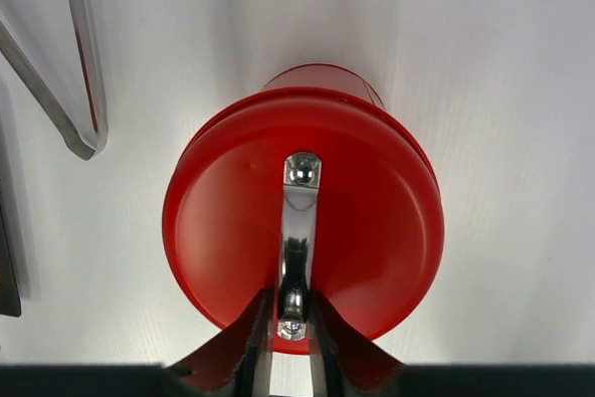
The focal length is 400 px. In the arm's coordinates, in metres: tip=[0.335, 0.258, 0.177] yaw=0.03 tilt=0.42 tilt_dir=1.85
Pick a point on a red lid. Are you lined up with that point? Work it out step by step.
Red lid: pixel (378, 238)
Spot straight below the gripper: (289, 296)
Gap right in the picture ≈ 0.032 m
Gap up in the picture ≈ 0.023 m
Picture right, in the arm's axes = (cos(yaw), sin(yaw)) = (cos(0.03), sin(0.03)) = (1.000, 0.030)
Picture up, in the arm's axes = (-sin(yaw), cos(yaw)) = (-0.030, 1.000)
Move = gap right · picture right + gap up · picture up = 0.032 · (1.000, 0.030) + 0.023 · (-0.030, 1.000) = (0.031, 0.024) m
Goal = tip + move = (0.335, 0.258) + (0.031, 0.024) = (0.366, 0.282) m
Distance to move = √(0.031² + 0.024²) = 0.039 m
Lined up (within 0.02 m)? 0.039 ≥ 0.02, so no
